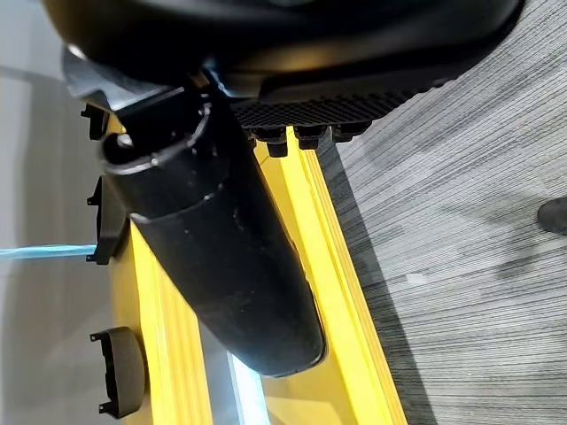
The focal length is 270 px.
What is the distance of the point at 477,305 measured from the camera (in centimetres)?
63.9

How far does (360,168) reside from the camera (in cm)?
89.7

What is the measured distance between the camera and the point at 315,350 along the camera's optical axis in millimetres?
91

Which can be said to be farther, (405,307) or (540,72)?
(405,307)

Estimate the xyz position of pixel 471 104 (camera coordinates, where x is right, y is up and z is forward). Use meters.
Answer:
(0.457, 0.276, 0.656)

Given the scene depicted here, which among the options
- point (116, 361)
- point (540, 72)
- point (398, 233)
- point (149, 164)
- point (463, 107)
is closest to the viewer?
point (149, 164)

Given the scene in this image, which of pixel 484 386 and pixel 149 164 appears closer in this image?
pixel 149 164

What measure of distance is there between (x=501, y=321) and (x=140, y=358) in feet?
2.436

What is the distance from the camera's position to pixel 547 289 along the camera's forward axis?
54.4cm

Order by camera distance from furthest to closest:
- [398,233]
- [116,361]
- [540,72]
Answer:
1. [398,233]
2. [540,72]
3. [116,361]

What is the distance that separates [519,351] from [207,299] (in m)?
0.779

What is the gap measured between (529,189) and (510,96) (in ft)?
0.698

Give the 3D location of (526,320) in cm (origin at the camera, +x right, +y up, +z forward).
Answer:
(51.8, -22.0, 56.8)

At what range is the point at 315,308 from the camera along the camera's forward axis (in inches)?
3.50

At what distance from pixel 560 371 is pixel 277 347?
2.485 ft

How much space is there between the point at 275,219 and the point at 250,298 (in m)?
0.022

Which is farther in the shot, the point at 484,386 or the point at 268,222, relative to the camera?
the point at 484,386

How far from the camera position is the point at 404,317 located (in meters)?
0.768

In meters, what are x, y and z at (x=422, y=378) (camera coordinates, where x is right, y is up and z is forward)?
(0.375, -0.437, 0.726)

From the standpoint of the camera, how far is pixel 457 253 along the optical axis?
0.672 metres

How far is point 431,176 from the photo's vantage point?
0.725m

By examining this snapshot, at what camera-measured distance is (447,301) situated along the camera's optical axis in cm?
68.6

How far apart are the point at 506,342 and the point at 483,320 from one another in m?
0.058
